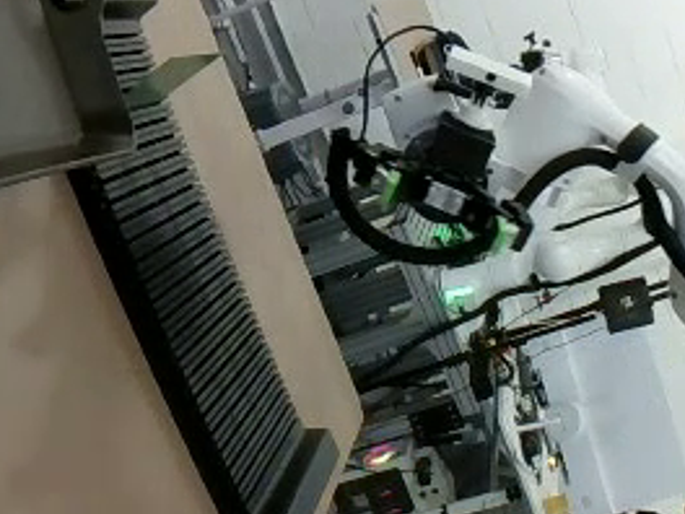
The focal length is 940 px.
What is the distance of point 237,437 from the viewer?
73.5 centimetres

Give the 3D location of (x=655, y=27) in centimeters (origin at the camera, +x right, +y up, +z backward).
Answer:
(135.4, 104.4, -393.3)

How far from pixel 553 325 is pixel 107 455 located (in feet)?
6.972

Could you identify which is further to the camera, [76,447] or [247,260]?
[247,260]

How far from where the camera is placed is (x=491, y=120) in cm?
84.6

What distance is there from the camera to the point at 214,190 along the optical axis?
902mm

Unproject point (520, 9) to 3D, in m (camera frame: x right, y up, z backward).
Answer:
(0.765, 1.109, -4.029)

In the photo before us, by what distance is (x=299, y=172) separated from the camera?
3.105 m

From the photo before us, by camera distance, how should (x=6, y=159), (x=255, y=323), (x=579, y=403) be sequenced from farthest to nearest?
(x=579, y=403) → (x=255, y=323) → (x=6, y=159)

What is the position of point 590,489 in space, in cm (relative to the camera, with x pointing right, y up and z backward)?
(74.5, -69.2, -270.0)

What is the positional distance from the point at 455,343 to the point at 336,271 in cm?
41.3

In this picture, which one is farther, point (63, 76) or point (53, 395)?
point (63, 76)

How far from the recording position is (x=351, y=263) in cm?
269.5

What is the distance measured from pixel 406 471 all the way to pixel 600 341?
2.290 ft

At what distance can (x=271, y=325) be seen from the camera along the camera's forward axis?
934mm

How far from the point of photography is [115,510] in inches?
22.76

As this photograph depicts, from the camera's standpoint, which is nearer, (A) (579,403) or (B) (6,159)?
(B) (6,159)

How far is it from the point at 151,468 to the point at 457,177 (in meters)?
0.377

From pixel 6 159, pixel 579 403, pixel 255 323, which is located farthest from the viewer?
pixel 579 403

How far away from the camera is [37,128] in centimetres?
57.9

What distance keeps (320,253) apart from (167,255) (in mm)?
1987

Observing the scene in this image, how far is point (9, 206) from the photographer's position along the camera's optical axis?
1.897 ft

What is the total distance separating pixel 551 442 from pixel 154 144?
2.214 m
